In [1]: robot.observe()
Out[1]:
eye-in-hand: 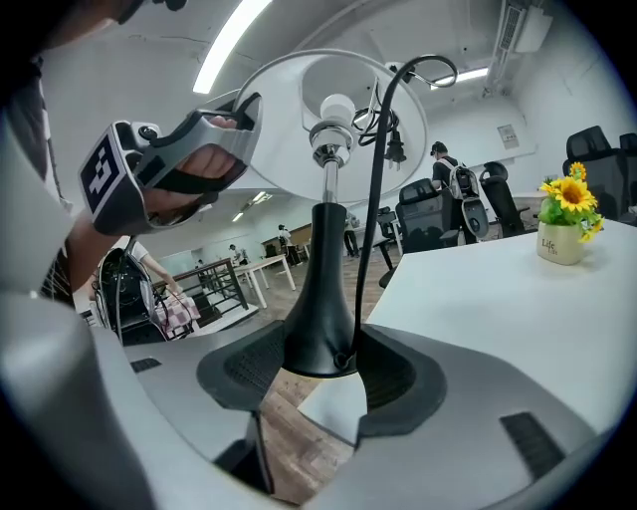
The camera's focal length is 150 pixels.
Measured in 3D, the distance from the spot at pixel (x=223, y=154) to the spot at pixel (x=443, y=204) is 135 cm.
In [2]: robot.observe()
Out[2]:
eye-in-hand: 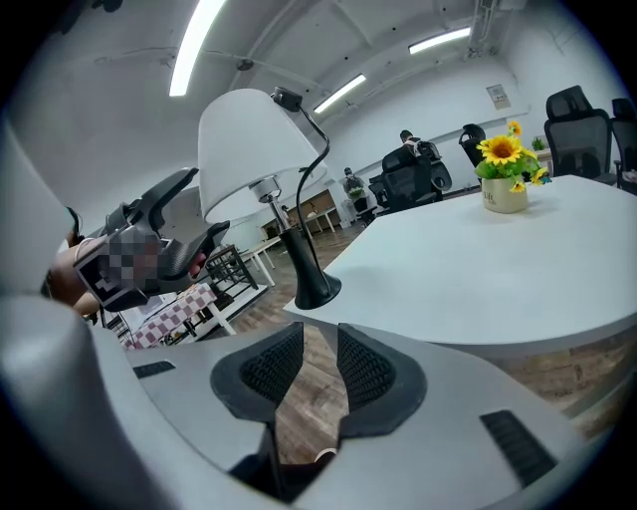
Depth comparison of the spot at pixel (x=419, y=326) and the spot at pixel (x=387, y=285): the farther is the spot at pixel (x=387, y=285).
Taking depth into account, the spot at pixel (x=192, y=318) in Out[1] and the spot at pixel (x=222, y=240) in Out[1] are 392 cm apart.
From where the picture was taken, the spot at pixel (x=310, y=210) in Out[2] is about 512 cm away.
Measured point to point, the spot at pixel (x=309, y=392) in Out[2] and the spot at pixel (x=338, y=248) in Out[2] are 250 cm apart.
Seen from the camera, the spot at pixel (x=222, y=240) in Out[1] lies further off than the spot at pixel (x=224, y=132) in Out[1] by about 411 cm.
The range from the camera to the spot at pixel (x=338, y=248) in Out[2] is 299 cm.
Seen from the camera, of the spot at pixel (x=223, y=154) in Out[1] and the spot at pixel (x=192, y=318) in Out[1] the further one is the spot at pixel (x=192, y=318) in Out[1].
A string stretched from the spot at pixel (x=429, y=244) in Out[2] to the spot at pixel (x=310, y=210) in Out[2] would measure 508 cm.
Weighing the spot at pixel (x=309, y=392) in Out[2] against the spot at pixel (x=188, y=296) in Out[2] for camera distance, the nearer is the spot at pixel (x=309, y=392) in Out[2].
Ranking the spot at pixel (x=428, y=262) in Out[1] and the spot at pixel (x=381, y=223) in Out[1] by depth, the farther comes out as the spot at pixel (x=381, y=223) in Out[1].
